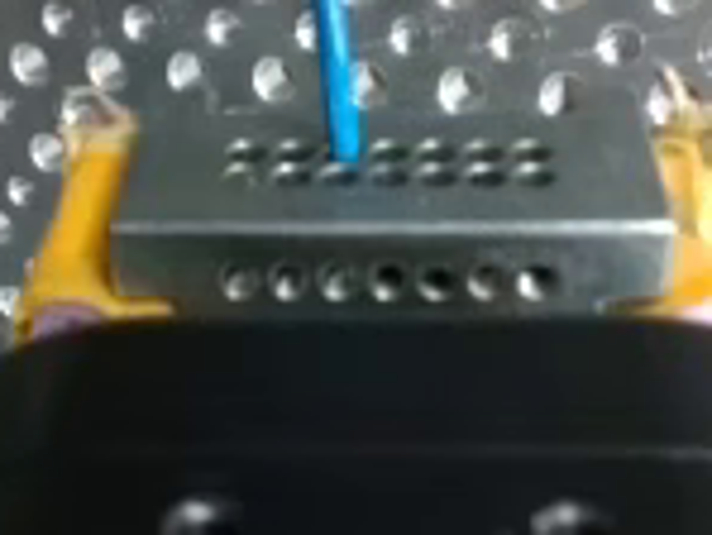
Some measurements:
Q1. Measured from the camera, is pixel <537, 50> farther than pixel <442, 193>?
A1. Yes.

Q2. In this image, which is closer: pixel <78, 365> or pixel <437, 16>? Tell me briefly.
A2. Pretty sure it's pixel <78, 365>.

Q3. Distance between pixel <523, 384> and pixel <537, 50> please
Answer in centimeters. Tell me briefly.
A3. The distance is about 18.1 centimetres.

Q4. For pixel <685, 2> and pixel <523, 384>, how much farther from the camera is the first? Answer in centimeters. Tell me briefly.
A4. It's 15.9 centimetres deeper.

